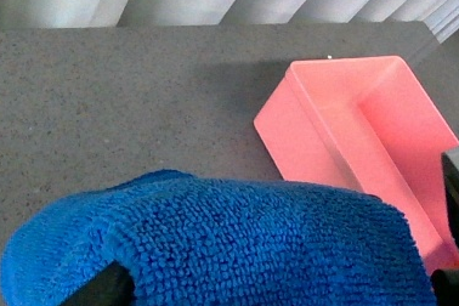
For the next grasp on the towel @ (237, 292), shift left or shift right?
left
